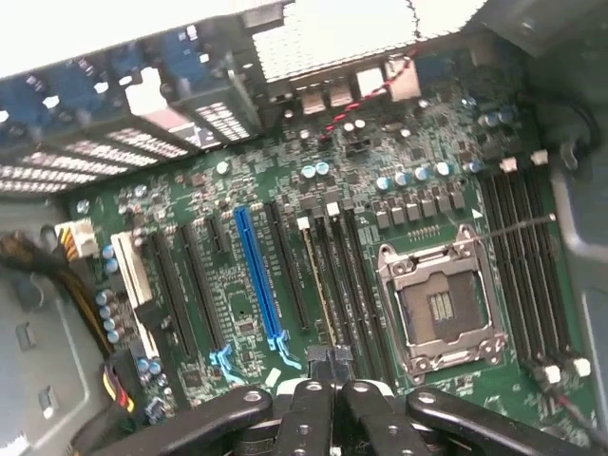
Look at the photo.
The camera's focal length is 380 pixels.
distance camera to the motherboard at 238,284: 261 millimetres
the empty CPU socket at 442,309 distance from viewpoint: 260 millimetres
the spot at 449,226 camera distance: 256 millimetres
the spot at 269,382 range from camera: 266 millimetres
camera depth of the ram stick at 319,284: 256 millimetres
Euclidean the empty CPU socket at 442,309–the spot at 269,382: 133 millimetres
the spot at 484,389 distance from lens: 266 millimetres
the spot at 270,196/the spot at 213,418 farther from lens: the spot at 270,196
